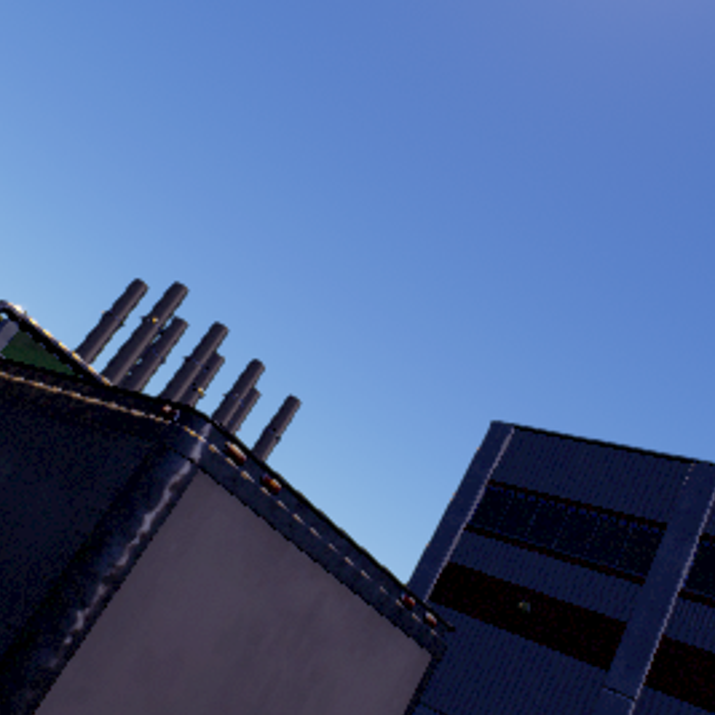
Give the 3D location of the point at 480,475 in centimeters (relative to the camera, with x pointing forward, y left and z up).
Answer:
(3076, -459, -426)

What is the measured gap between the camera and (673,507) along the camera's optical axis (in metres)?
25.9

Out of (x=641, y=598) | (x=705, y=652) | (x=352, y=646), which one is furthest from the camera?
(x=641, y=598)

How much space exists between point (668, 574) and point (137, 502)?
23.5 meters

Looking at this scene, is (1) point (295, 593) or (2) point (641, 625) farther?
(2) point (641, 625)

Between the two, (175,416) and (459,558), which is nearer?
(175,416)

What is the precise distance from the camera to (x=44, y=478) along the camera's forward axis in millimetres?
4614

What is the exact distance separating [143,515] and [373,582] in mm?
1635

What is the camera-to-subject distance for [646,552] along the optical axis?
25.6 m

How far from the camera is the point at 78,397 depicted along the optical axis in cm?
493

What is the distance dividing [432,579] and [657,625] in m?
7.98

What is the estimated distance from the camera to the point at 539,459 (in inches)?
1181

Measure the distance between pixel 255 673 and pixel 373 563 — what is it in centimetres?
95

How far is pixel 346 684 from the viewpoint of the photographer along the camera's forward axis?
5.07m

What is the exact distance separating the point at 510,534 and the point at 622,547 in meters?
4.07

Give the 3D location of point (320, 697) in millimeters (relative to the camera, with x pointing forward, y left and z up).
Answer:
(4933, 186, -1927)

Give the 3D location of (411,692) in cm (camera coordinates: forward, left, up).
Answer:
(548, -37, -213)

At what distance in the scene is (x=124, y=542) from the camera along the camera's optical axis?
4.00 metres

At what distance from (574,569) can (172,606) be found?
2431 cm

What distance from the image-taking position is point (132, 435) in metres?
4.40

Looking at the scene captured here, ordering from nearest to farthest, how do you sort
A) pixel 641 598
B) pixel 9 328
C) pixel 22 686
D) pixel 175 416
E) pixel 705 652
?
pixel 22 686, pixel 175 416, pixel 705 652, pixel 641 598, pixel 9 328

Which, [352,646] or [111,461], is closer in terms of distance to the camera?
[111,461]

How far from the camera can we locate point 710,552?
24496 millimetres
